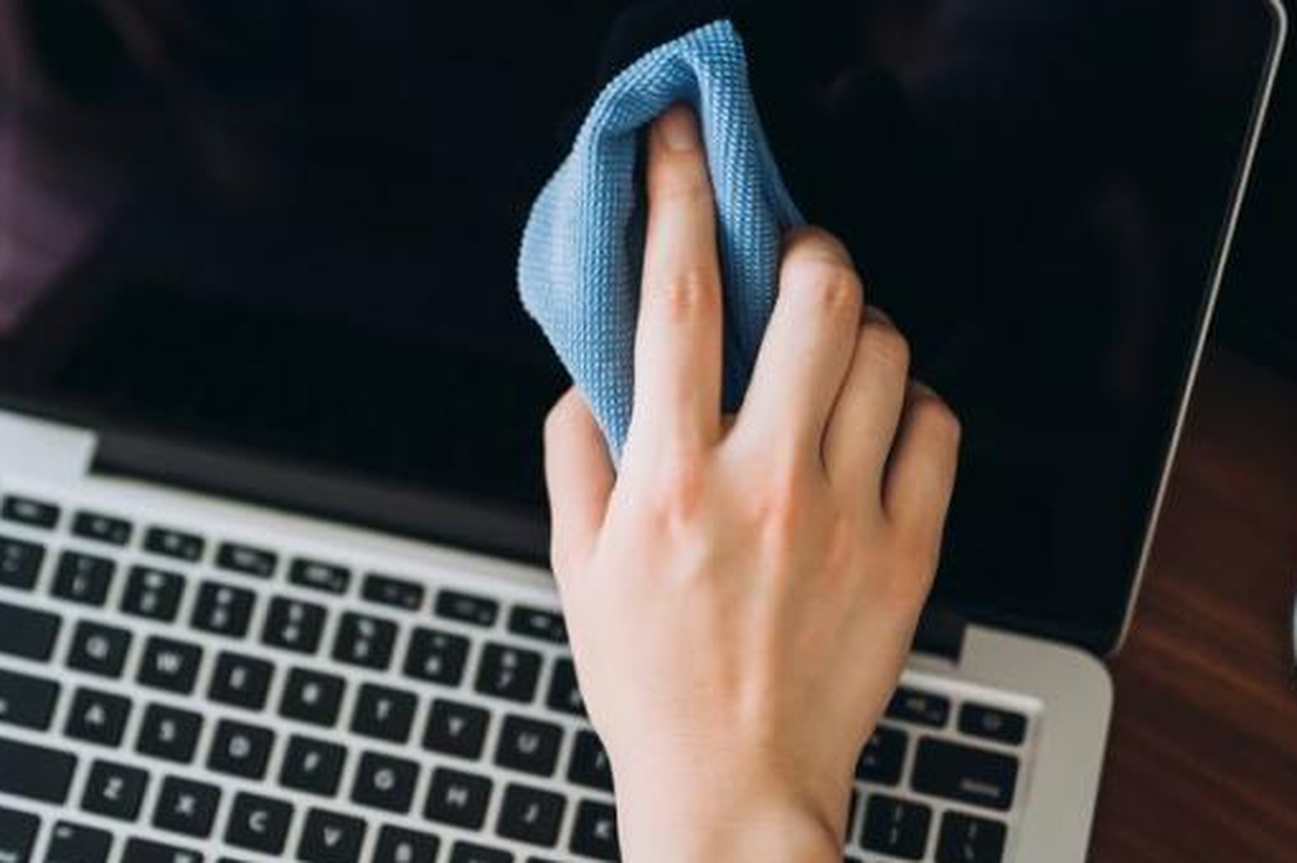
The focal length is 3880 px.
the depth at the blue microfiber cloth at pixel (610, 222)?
35.6 inches
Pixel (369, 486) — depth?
40.6 inches
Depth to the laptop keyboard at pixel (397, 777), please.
39.4 inches
